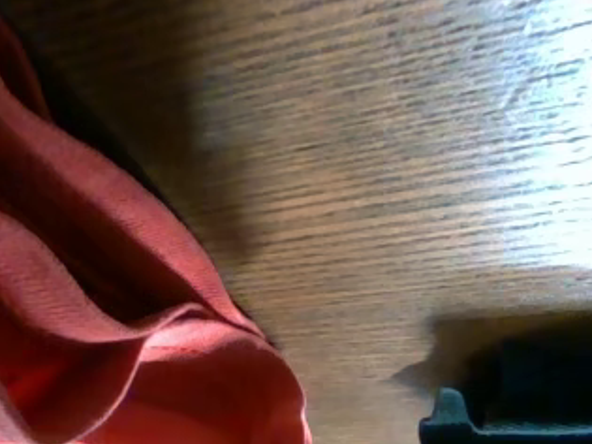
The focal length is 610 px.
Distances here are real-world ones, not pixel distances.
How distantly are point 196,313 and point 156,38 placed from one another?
0.047 meters

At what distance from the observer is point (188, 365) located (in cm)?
11.1

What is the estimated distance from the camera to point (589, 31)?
64 millimetres

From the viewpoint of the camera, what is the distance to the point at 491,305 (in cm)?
10.9

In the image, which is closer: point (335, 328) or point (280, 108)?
point (280, 108)

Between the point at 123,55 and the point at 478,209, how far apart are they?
0.052 metres

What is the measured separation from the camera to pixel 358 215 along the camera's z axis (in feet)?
0.294

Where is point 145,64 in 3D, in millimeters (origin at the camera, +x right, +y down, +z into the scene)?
(-17, -18, 69)

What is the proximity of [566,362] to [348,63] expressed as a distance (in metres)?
0.082

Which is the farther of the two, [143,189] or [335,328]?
[335,328]

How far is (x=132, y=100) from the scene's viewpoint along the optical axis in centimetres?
7.3

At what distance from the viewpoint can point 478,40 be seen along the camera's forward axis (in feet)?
0.214

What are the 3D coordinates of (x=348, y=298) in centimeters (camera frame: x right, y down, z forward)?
(0.9, 1.4, 10.9)

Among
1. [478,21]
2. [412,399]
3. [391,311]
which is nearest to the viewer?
[478,21]

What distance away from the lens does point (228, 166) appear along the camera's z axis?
0.268 ft

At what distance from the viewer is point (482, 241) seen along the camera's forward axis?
94mm

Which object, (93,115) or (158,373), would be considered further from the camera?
(158,373)

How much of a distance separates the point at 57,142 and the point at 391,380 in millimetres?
98

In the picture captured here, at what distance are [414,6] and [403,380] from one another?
0.313 feet

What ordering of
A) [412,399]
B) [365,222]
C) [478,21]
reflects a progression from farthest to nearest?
[412,399]
[365,222]
[478,21]

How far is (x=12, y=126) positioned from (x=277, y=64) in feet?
0.094

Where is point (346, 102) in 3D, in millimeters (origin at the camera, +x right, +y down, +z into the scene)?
(6, -14, 72)

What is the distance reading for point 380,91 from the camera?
0.233ft
